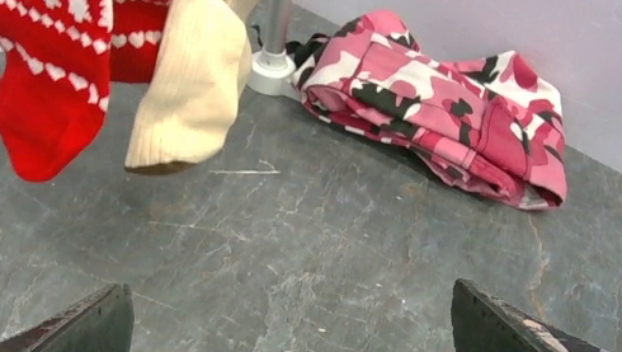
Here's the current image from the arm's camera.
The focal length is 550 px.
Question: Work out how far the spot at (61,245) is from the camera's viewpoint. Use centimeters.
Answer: approx. 41.9 centimeters

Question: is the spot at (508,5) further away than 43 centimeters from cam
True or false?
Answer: true

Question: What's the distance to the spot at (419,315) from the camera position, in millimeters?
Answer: approx. 439 millimeters

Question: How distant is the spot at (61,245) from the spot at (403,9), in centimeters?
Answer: approx. 60.1 centimeters

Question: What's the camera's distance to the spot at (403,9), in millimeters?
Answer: approx. 827 millimeters

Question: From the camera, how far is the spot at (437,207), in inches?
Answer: approx. 21.8 inches

